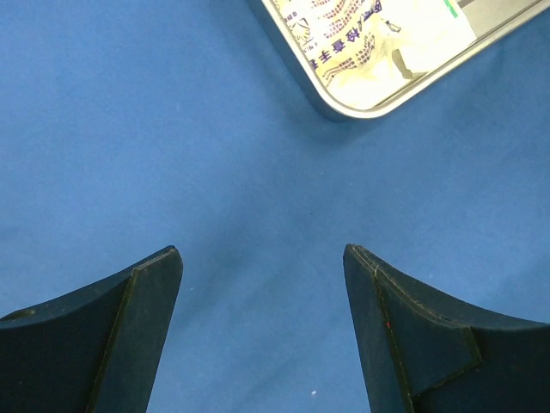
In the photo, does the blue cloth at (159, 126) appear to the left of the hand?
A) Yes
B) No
A) Yes
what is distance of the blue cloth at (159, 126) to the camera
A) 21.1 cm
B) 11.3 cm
A) 21.1 cm
